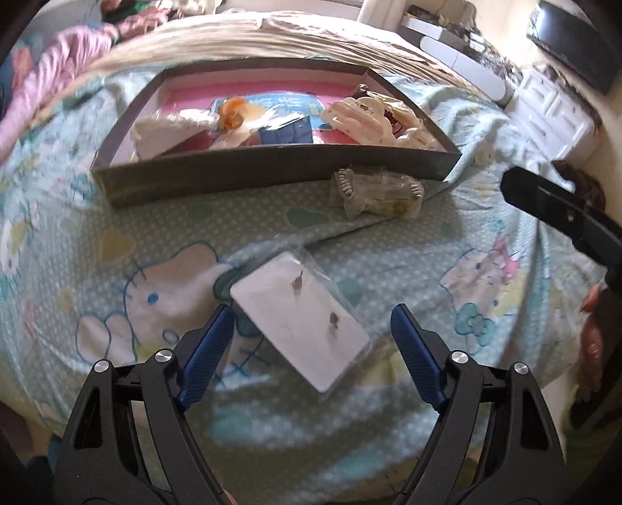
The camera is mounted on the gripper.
From the camera, how far is the point at (214, 302)?
11.5 cm

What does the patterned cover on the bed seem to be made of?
Fabric

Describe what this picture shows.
A gripper with blue-padded jaws is open over a bed with a light blue cartoon-print cover, where a white card with two small items lies in front of a shallow dark-sided box of small wrapped accessories.

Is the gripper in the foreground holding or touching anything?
The gripper's jaws are open and do not appear to be holding anything.

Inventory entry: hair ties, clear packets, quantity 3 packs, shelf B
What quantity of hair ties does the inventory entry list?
3 packs

does the point at (222, 180) sit closer to the lens than the white earring card seen at (299, 319) does
Answer yes or no.
no

